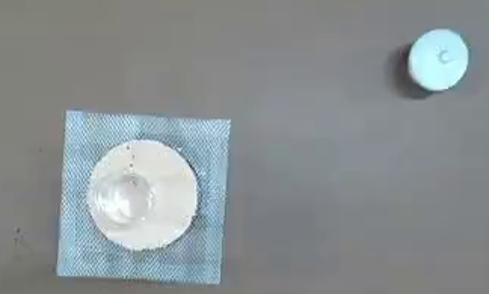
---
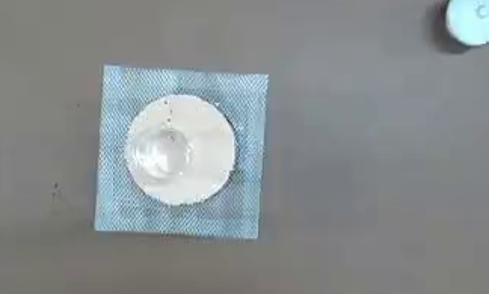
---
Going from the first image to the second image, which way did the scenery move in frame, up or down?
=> Up.
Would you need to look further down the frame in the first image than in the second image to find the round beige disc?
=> Yes.
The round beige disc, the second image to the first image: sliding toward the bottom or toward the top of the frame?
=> Toward the bottom.
